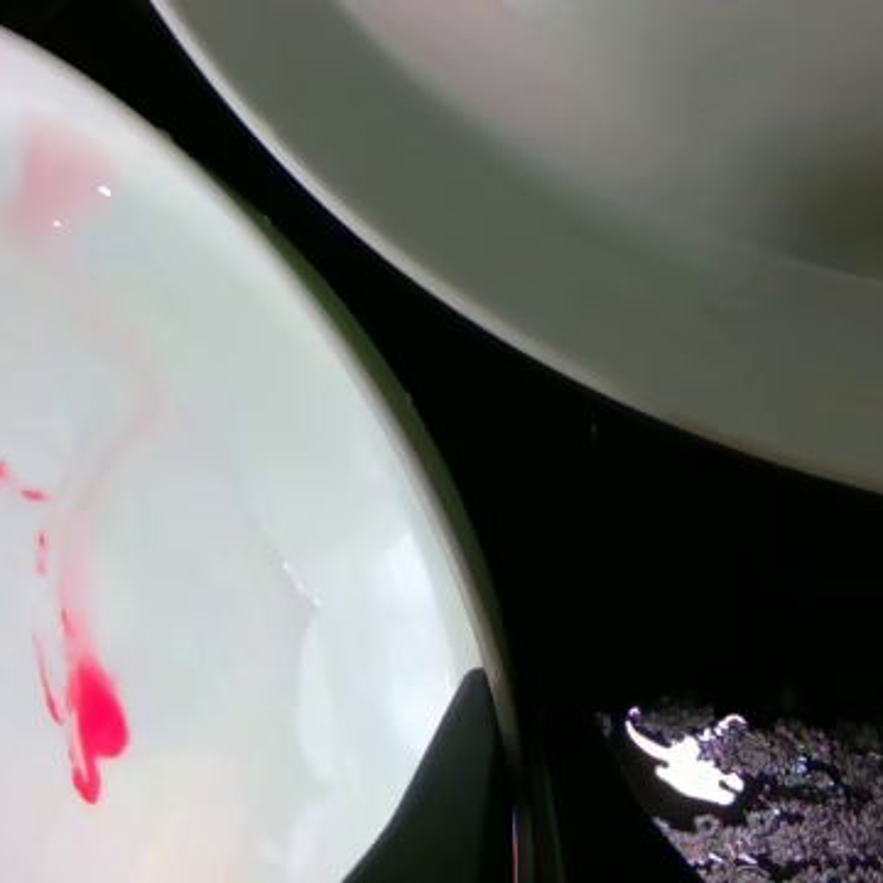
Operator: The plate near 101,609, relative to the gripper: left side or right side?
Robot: From what I can see, left.
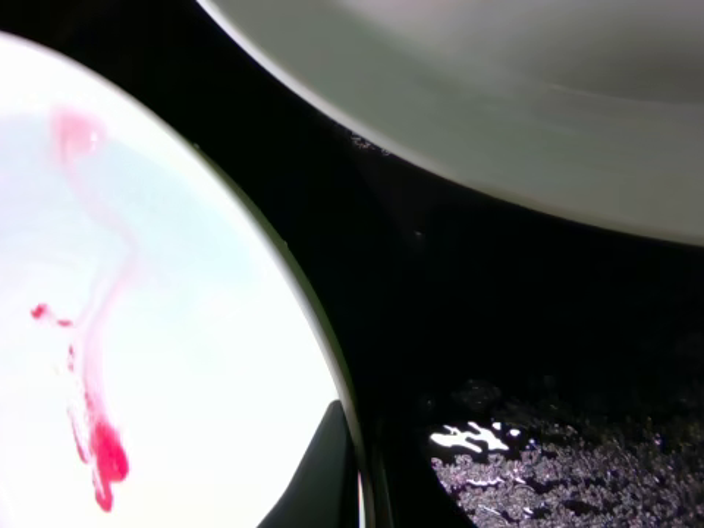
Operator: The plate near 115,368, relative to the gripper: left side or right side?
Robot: From what I can see, left.
